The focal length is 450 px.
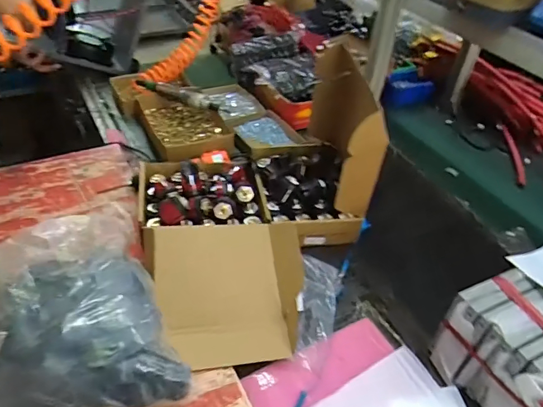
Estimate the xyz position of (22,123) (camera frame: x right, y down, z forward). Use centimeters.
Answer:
(-130.2, -41.8, 233.1)

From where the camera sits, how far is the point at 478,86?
4.555ft

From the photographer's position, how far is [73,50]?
1.38m

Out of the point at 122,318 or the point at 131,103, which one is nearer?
the point at 122,318

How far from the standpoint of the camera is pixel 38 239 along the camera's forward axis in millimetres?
669

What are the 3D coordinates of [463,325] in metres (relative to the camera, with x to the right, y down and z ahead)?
(0.285, 0.180, 0.663)

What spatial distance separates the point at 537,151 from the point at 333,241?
32.24 inches

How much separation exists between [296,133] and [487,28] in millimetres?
499

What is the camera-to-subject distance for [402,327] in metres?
0.80

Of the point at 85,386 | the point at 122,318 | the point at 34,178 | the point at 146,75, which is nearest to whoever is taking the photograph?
the point at 85,386

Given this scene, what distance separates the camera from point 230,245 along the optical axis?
2.741 feet

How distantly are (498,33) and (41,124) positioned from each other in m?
2.21

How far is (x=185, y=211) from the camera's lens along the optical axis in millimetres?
844

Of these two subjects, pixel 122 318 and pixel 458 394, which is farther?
pixel 458 394

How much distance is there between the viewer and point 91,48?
142.8cm

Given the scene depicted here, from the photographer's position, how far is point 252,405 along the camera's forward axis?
26.41 inches

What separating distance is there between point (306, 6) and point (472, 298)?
157.0 centimetres

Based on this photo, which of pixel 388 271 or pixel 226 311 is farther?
pixel 388 271

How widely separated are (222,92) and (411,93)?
62.7cm

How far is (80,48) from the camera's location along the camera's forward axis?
4.590ft

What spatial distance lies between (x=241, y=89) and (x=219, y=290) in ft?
2.61

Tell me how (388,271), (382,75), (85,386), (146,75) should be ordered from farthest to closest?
(146,75)
(382,75)
(388,271)
(85,386)

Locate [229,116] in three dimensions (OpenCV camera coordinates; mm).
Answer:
(-115, -240, 1234)
